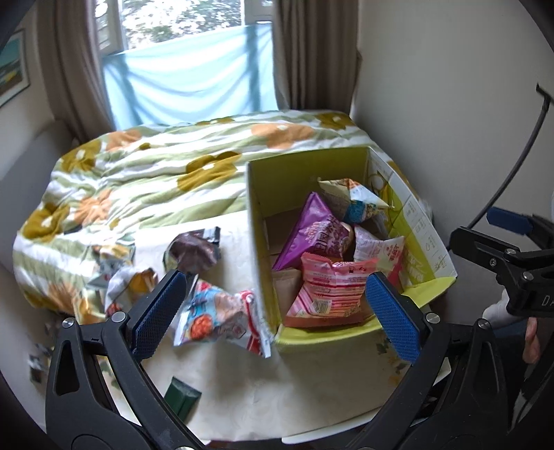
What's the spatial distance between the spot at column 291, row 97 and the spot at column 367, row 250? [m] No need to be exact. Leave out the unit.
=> 1.28
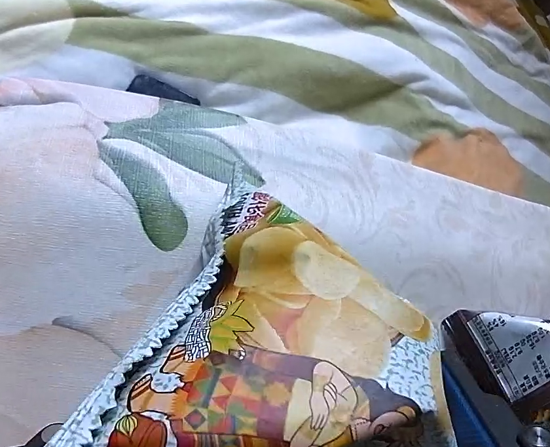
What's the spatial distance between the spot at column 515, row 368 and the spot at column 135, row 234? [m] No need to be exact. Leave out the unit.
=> 0.17
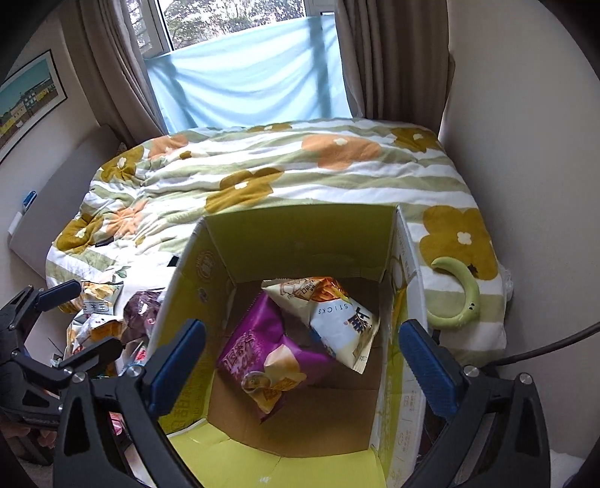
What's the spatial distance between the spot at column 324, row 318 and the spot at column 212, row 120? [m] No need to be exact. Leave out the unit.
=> 1.56
